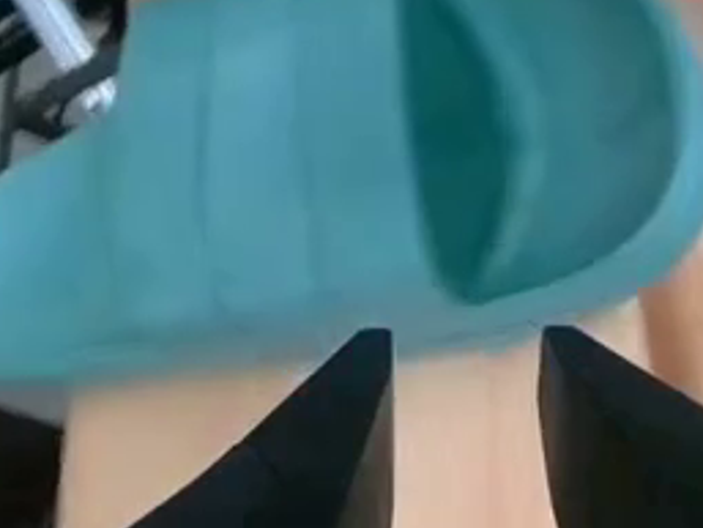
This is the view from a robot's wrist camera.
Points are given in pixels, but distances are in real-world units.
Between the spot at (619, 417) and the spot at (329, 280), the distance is 0.117 meters.
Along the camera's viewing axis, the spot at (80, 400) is 0.321 meters out.
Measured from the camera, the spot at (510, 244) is 0.197 meters away.
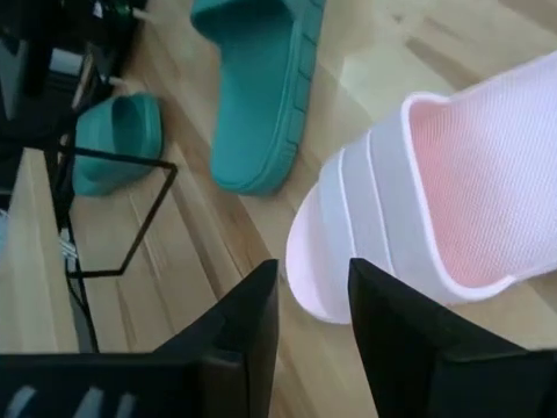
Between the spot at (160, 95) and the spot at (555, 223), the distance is 0.449 meters.
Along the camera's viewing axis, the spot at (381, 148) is 0.182 meters out.
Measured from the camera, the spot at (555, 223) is 0.164 meters away.
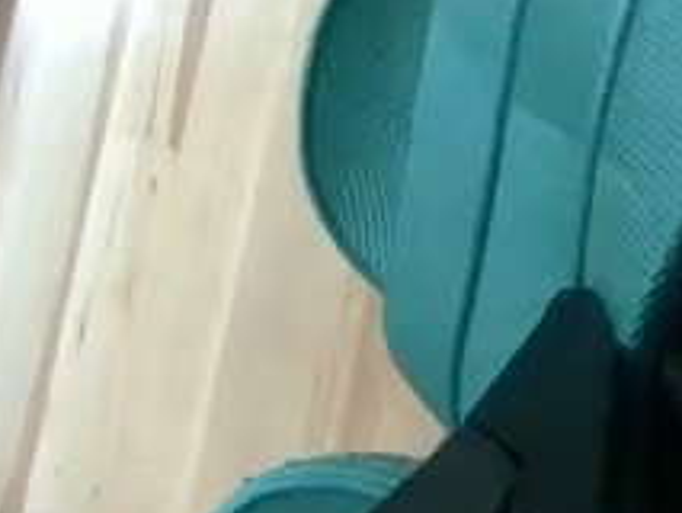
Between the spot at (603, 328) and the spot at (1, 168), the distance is 0.452 meters.
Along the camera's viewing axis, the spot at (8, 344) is 0.501 meters out.
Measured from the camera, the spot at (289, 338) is 0.416 meters away.
